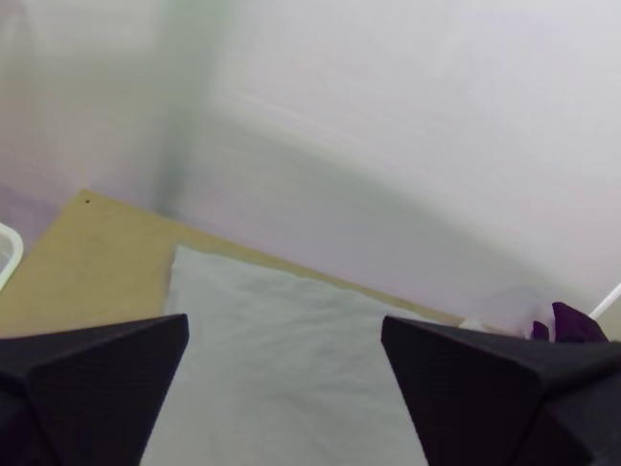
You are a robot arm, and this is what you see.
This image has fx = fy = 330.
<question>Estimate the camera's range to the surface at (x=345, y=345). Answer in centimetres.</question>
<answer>45.9</answer>
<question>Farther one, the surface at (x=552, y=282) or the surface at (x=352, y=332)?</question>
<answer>surface at (x=552, y=282)</answer>
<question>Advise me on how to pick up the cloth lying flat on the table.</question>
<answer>Pinch it gently at an edge or corner and lift slowly so it doesn't bunch up.</answer>
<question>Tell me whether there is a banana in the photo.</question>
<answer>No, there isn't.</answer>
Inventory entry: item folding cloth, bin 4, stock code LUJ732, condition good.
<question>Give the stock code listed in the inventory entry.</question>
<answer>LUJ732</answer>
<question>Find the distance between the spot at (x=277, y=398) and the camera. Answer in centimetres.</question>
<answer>35.4</answer>
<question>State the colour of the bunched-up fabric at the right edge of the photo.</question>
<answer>The bunched-up fabric is dark purple.</answer>
